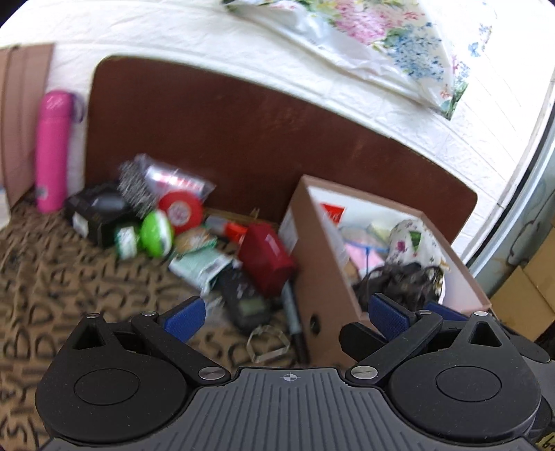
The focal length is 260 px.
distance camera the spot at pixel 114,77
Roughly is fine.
About 26 cm.
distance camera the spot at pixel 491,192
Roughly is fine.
About 61 cm.
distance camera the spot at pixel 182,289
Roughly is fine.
About 30 cm.
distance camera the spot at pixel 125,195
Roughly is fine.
About 31 cm.
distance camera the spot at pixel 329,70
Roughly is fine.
About 35 cm.
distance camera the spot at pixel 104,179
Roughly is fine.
About 35 cm.
